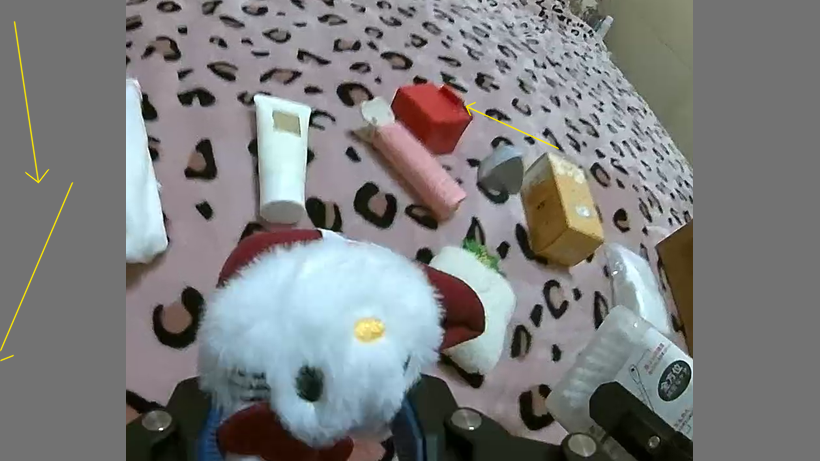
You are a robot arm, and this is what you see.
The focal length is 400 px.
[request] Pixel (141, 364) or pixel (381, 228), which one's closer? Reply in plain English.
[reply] Measured from the camera, the closer of pixel (381, 228) and pixel (141, 364) is pixel (141, 364).
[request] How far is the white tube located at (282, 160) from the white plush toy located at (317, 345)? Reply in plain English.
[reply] The real-world distance between the white tube located at (282, 160) and the white plush toy located at (317, 345) is approximately 19.6cm.
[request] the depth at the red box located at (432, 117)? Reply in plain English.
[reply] The distance between the camera and the red box located at (432, 117) comes out to 30.4cm.
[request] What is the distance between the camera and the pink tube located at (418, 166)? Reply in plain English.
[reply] The z-distance from the camera to the pink tube located at (418, 166) is 28.6cm.
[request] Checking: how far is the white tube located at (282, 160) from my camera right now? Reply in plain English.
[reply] Seen from the camera, the white tube located at (282, 160) lies at a depth of 24.3cm.
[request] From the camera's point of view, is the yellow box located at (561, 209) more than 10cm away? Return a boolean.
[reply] True
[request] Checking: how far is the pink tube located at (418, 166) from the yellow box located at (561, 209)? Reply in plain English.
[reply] Going straight from the pink tube located at (418, 166) to the yellow box located at (561, 209) covers 11.7cm.
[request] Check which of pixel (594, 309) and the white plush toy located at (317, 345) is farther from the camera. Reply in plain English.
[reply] Of the two, pixel (594, 309) and the white plush toy located at (317, 345), the farther is pixel (594, 309).
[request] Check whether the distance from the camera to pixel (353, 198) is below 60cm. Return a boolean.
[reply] True
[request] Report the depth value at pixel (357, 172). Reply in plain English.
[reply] From the lens, pixel (357, 172) is about 28.8cm away.
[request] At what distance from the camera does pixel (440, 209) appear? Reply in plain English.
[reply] Along the camera's viewing axis, pixel (440, 209) is 28.5cm out.
